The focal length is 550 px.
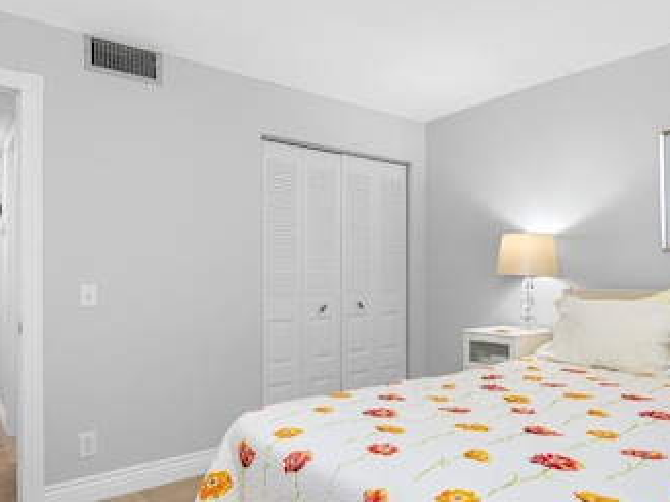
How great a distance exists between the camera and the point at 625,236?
3.01m

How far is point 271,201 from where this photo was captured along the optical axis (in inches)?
146

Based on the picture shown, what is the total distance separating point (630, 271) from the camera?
2968 mm

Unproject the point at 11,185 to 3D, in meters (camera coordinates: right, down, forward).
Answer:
(-1.97, -0.38, 3.90)

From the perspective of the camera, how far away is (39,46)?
3.00 m

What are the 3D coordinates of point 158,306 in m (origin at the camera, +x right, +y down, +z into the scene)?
(-0.94, 0.32, 3.23)

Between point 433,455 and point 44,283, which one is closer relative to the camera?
point 433,455

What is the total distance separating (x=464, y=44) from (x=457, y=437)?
7.59 ft

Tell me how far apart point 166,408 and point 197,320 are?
1.70 ft

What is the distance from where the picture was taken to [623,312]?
8.12 feet

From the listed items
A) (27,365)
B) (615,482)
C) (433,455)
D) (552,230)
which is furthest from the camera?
(552,230)

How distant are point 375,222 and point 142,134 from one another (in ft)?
5.56

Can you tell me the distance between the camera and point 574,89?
334 cm

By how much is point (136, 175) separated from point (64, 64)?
590 millimetres

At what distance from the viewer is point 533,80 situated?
11.6 ft

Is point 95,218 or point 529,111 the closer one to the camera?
point 95,218

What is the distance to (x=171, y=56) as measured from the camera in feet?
11.0

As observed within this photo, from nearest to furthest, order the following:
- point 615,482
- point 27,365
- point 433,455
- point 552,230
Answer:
point 615,482 → point 433,455 → point 27,365 → point 552,230

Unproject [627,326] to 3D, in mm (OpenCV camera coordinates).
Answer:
(1384, 355, 2400)

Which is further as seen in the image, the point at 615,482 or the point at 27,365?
the point at 27,365

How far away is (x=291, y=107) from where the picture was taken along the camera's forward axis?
12.4ft

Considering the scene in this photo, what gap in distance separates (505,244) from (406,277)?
1119 millimetres

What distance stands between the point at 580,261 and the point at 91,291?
2.75 m
